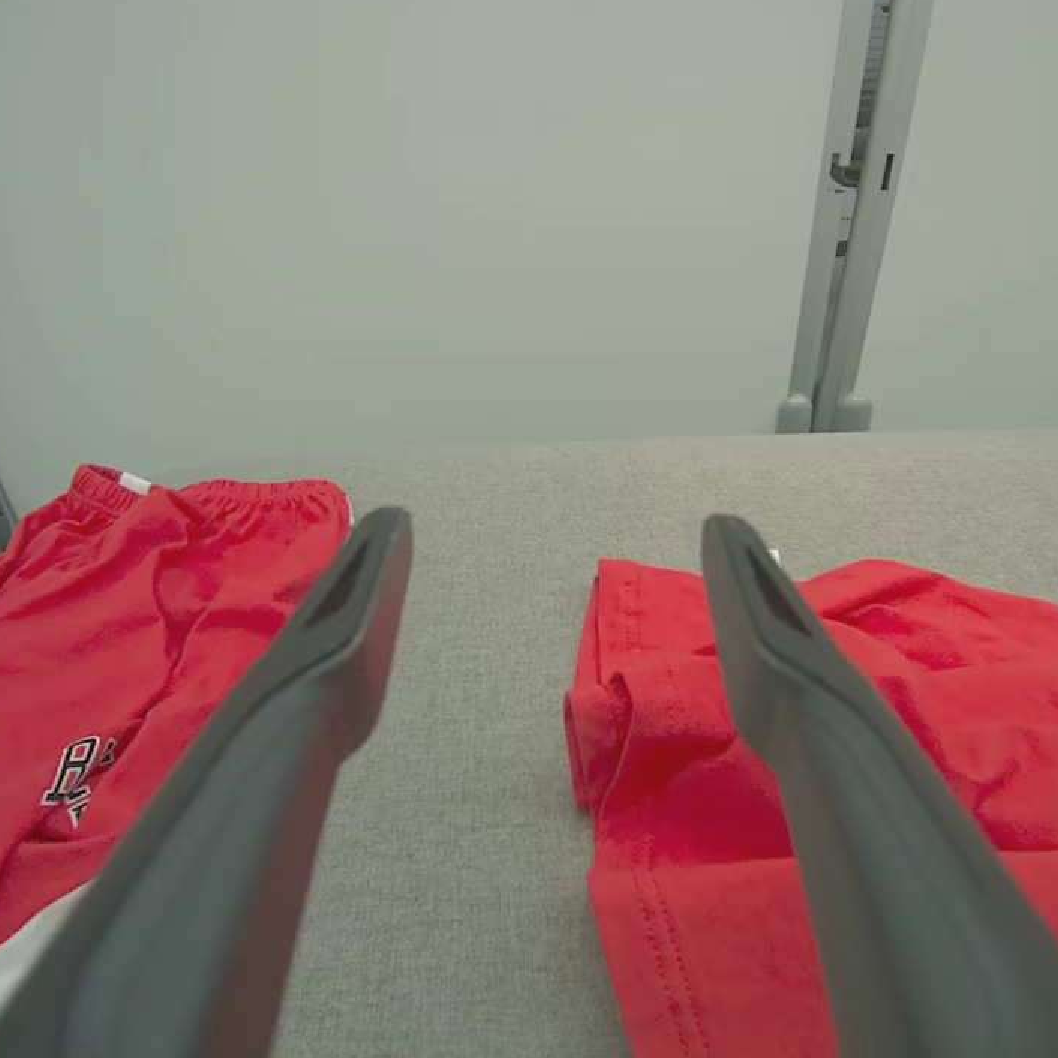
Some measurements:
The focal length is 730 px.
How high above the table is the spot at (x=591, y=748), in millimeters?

36

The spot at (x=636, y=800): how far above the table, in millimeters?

17

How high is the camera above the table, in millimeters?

220

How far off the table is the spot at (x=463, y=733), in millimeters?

0

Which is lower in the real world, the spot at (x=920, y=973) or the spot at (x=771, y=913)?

spot at (x=771, y=913)

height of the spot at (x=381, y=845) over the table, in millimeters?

0

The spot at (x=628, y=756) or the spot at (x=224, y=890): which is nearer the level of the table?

spot at (x=628, y=756)

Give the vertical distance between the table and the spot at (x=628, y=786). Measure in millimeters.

24

